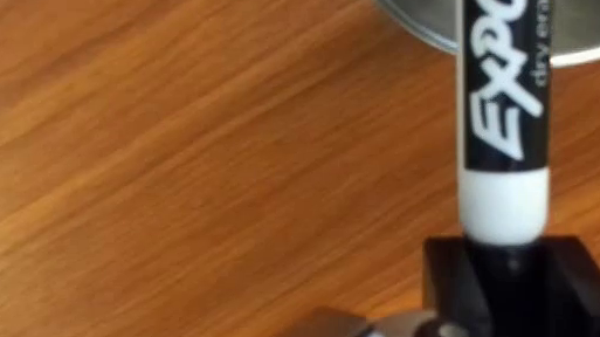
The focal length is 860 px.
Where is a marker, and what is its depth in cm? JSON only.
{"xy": [492, 64], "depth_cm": 15.0}
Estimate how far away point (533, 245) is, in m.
0.16
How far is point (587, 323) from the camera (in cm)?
13.2
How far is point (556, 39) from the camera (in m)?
0.19
